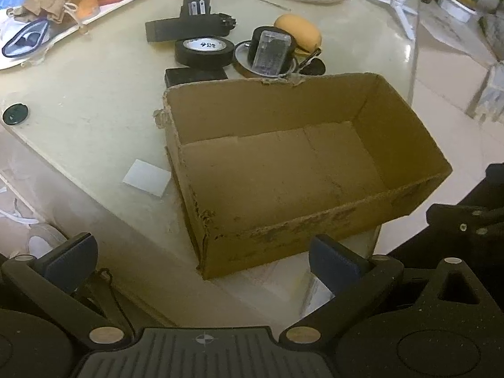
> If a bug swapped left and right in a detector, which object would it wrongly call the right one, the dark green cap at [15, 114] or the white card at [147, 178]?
the dark green cap
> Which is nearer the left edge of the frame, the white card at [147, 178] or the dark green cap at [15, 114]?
the dark green cap
